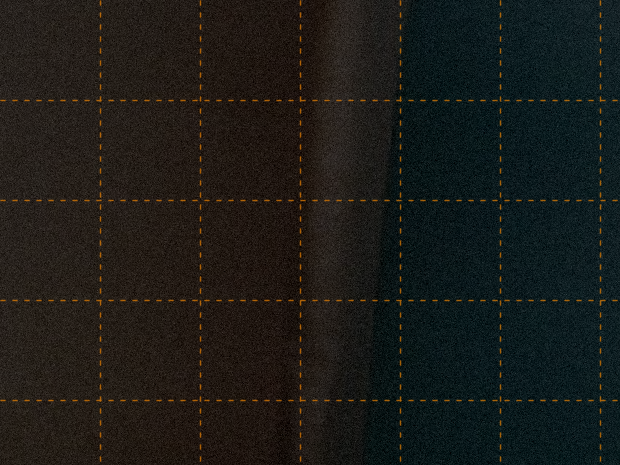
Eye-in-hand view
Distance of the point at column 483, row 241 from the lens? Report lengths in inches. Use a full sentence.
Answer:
The depth at the point at column 483, row 241 is 7.5 inches.
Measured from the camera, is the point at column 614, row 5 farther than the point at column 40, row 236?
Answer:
no
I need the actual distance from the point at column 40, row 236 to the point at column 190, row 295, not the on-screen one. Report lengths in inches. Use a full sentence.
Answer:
The direct distance between the point at column 40, row 236 and the point at column 190, row 295 works out to 1.2 inches.
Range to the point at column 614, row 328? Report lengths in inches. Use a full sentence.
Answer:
The depth of the point at column 614, row 328 is 7.6 inches.
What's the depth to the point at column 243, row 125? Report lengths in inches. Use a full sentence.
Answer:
The point at column 243, row 125 has a depth from the camera of 7.4 inches.
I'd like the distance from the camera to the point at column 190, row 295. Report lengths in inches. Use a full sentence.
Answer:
The point at column 190, row 295 is at a depth of 7.9 inches.
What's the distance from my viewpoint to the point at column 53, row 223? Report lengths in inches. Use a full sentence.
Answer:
Along the camera's viewing axis, the point at column 53, row 223 is 7.9 inches out.
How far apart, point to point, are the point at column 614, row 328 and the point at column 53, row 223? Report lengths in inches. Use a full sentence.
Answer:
Taking depth into account, the point at column 614, row 328 and the point at column 53, row 223 are 4.1 inches apart.
